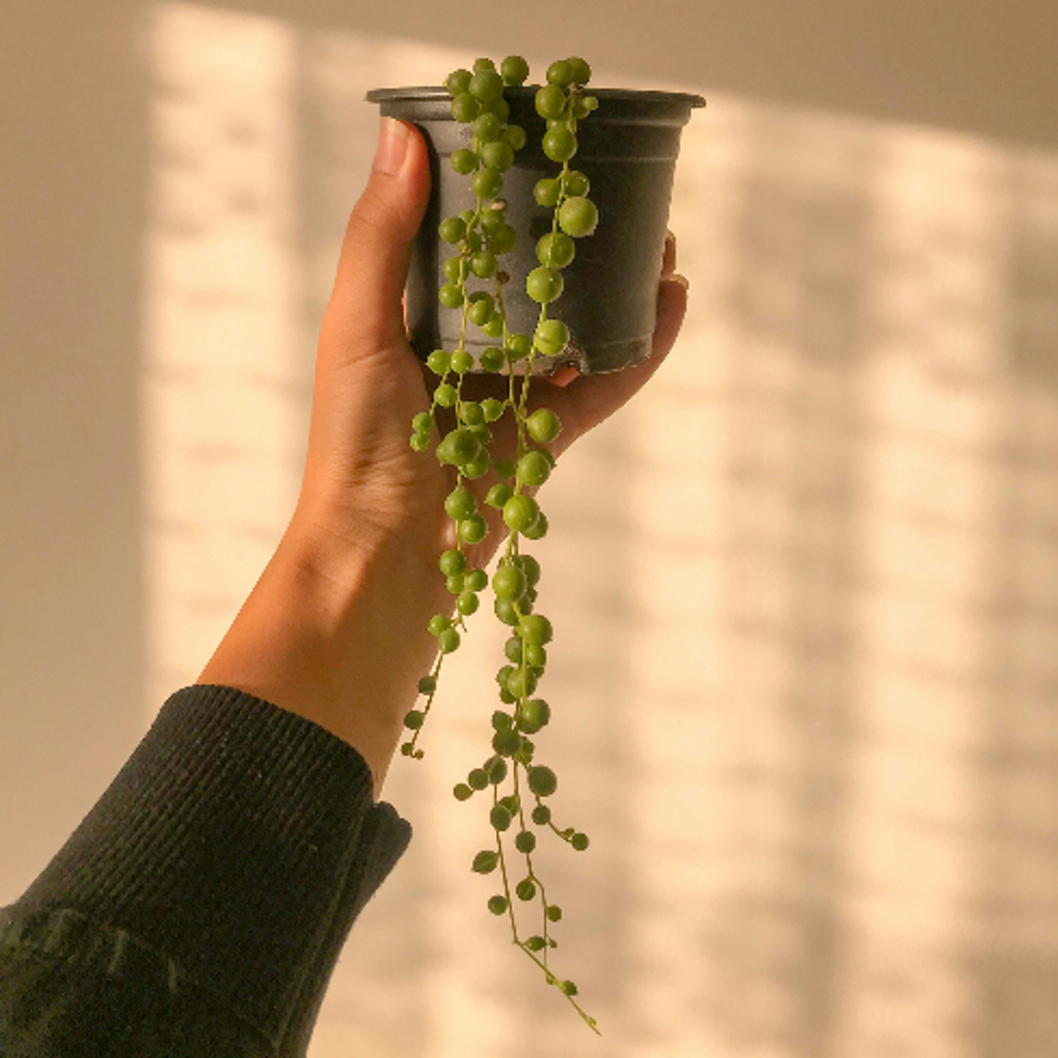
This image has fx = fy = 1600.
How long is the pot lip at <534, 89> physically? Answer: 9.6 cm
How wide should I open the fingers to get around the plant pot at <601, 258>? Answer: 9.8 cm
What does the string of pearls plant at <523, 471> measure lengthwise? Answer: 25.6 cm
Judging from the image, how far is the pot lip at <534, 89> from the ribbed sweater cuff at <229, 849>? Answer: 23.3 cm
